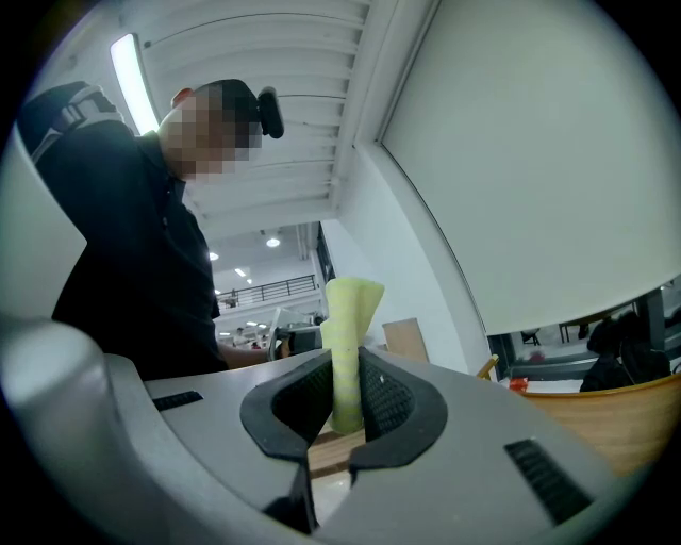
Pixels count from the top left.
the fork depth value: not in frame
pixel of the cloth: (346, 342)
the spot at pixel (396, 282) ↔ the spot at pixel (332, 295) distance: 120.8 centimetres
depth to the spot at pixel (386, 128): 114.8 centimetres
